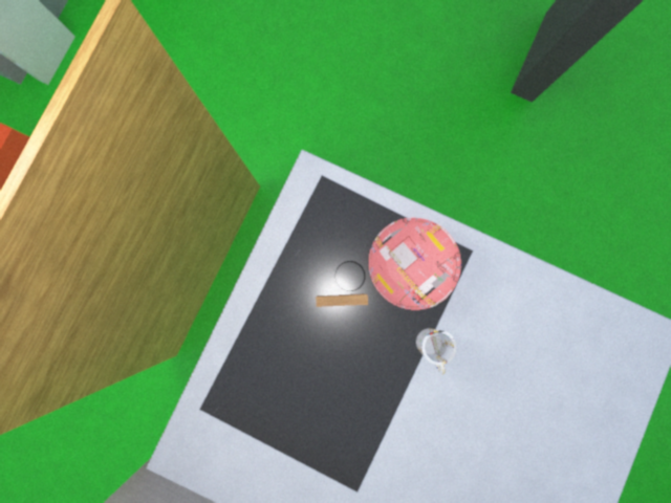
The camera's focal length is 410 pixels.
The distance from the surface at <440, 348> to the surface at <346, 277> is 26.6 cm.
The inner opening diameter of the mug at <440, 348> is 6.1 cm.
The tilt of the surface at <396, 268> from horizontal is 0°.
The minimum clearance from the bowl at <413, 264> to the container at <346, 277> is 1.6 cm.
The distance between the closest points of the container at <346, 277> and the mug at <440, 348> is 16.7 cm.
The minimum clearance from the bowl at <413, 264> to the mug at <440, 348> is 4.7 cm.
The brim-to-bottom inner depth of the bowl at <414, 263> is 5.2 cm.
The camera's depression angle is 85°.
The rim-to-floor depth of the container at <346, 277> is 2.6 cm.
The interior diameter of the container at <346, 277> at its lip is 6.8 cm.
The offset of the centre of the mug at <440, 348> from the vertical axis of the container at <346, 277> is 23.5 cm.
